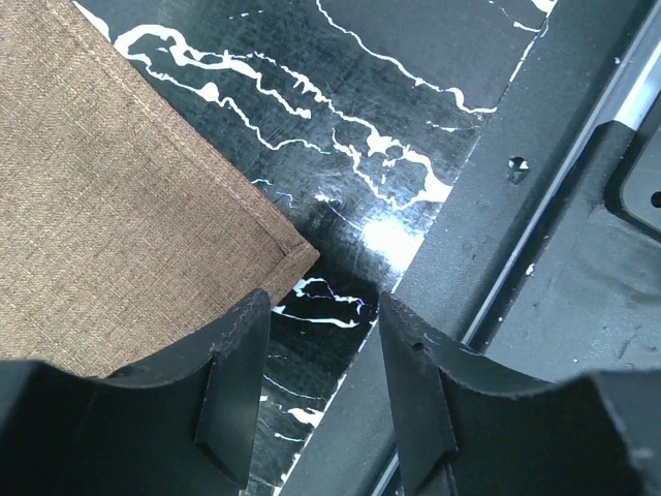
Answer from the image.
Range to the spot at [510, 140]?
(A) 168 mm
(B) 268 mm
A

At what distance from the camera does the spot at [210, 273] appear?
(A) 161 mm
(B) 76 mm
A

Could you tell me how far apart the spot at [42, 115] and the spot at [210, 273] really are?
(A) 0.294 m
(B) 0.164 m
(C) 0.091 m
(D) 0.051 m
C

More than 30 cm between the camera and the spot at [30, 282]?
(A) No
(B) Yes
A

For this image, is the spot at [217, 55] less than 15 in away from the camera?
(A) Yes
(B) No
A

